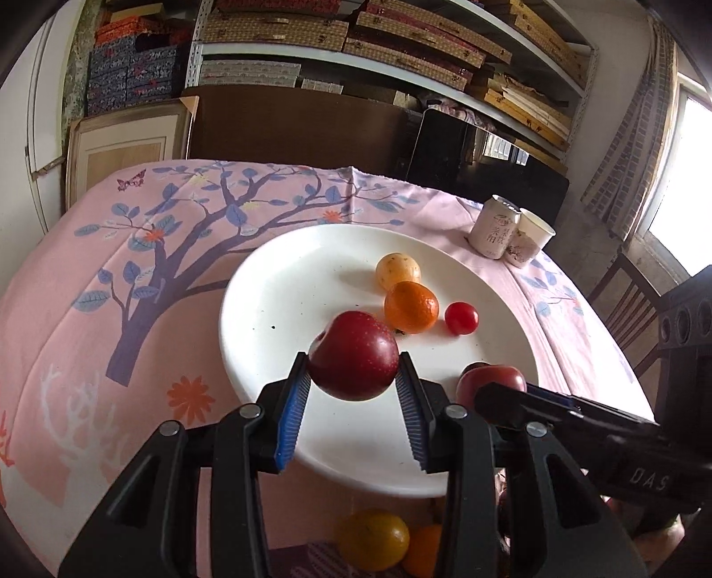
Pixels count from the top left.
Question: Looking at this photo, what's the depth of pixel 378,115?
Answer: That's 35.2 inches.

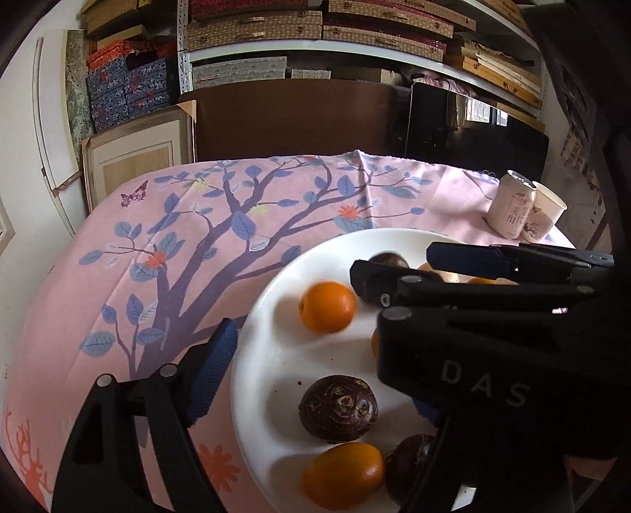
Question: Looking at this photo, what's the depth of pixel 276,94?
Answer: That's 30.5 inches.

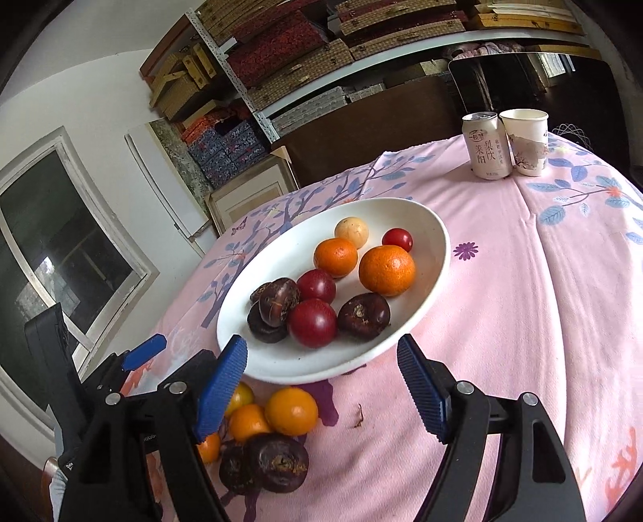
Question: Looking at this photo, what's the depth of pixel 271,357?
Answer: That's 8.4 inches.

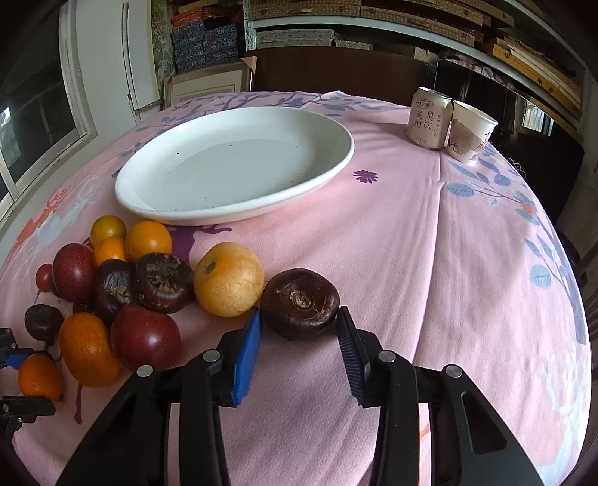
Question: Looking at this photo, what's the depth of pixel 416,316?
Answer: That's 4.8 inches.

